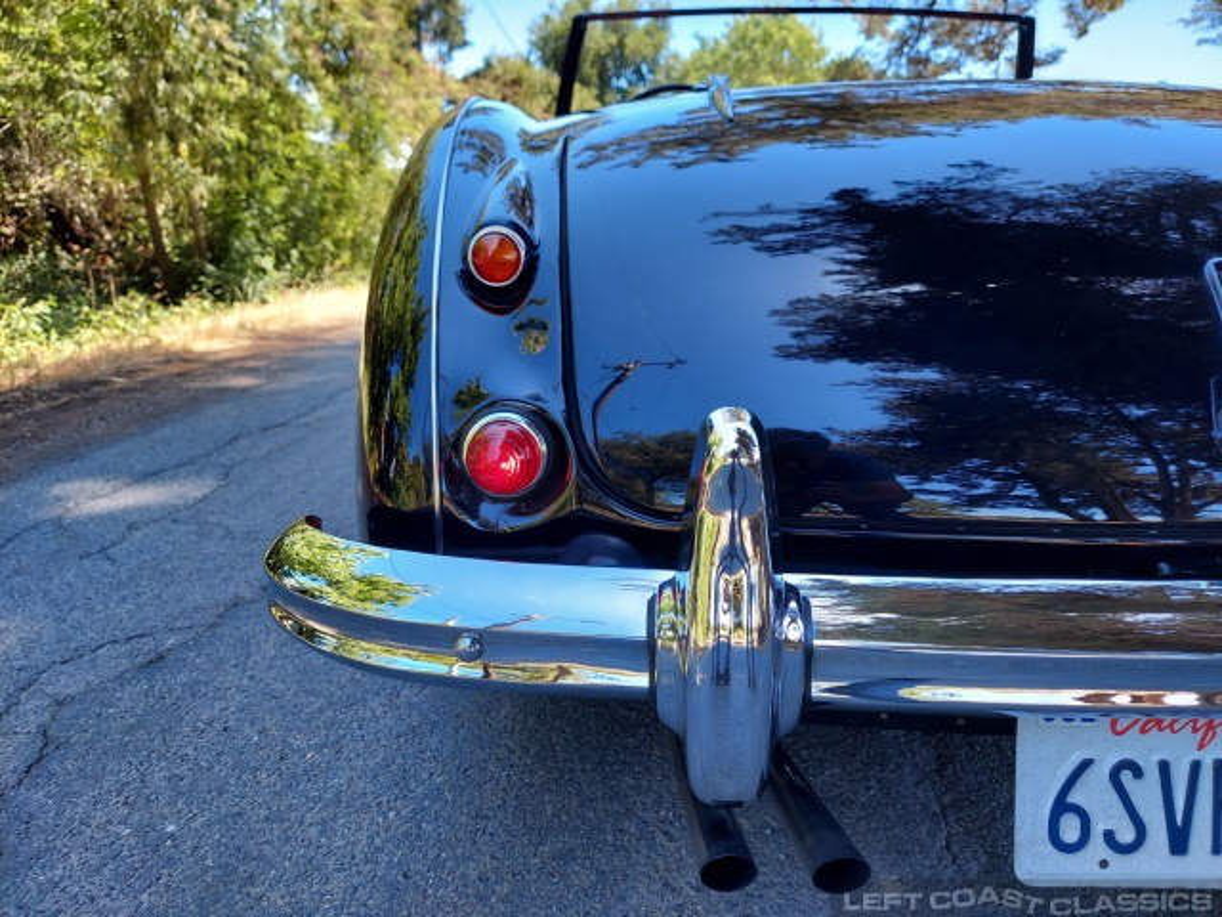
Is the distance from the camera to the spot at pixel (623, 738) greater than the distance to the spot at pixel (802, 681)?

Yep.

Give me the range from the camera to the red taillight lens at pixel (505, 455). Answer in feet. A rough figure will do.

4 feet.

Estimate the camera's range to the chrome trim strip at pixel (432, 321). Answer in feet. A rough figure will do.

4 feet.

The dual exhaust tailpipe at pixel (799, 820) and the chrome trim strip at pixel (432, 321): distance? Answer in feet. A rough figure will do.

2 feet.

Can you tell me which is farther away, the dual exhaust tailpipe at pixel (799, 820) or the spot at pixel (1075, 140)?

The spot at pixel (1075, 140).

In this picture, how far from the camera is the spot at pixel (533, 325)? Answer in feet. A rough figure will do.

4 feet.

